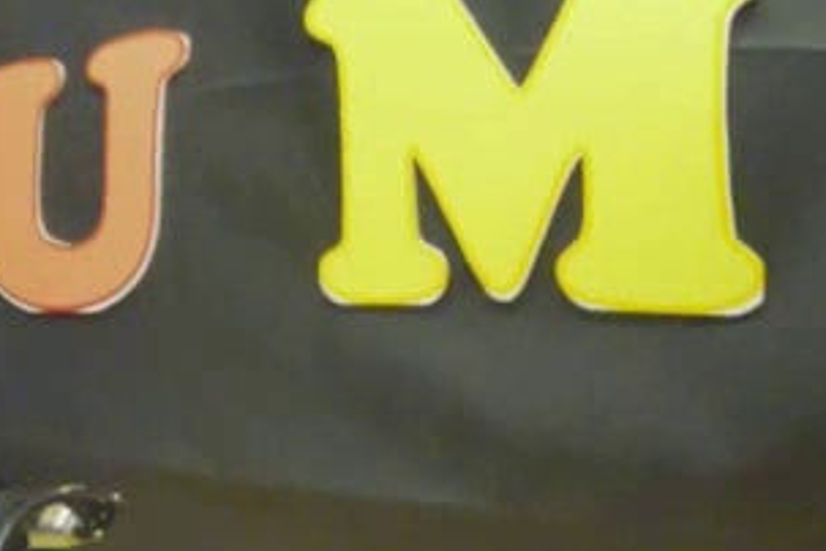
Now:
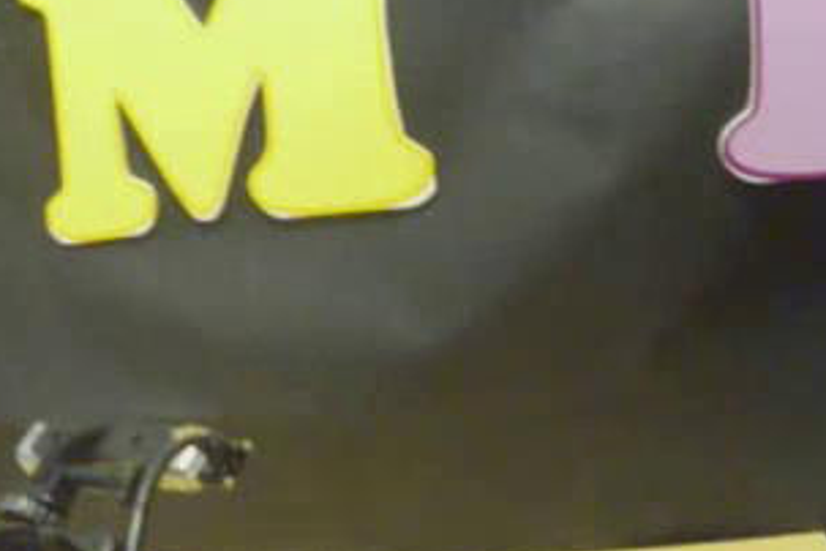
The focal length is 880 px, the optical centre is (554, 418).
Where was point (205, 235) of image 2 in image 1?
[501, 315]
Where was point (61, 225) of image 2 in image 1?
[336, 281]
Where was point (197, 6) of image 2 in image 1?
[513, 65]
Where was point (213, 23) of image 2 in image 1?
[532, 86]
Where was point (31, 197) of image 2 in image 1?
[304, 247]
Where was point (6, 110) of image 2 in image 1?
[281, 149]
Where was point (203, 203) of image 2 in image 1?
[501, 280]
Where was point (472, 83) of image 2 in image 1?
[812, 187]
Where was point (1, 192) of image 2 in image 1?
[269, 236]
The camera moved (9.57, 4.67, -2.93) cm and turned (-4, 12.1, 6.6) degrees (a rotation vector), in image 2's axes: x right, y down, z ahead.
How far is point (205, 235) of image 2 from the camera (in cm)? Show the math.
Same point in image 1: (501, 315)
Lens distortion: too large to triangulate
Depth: about 67.7 cm
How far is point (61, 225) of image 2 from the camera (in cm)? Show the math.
Same point in image 1: (336, 281)
Lens distortion: too large to triangulate
Depth: about 67.5 cm
